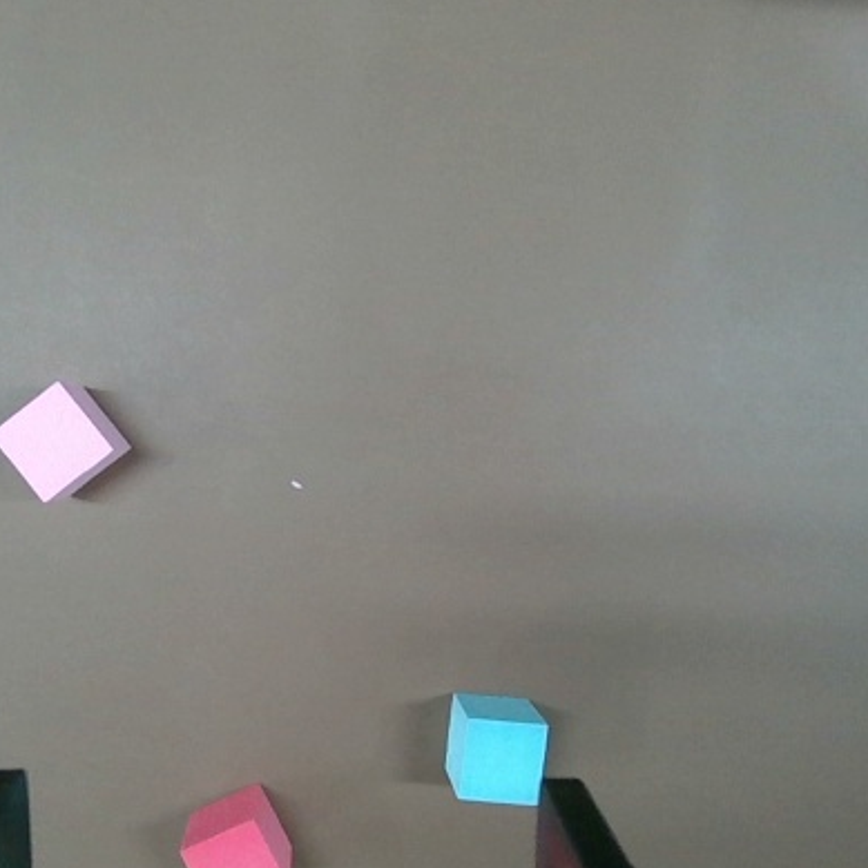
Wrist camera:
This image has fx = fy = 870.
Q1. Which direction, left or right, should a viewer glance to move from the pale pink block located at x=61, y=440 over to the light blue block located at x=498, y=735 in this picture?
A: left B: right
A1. B: right

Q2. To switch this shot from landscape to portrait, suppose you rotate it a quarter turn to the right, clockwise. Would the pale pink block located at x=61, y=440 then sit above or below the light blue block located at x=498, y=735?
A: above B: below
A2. A: above

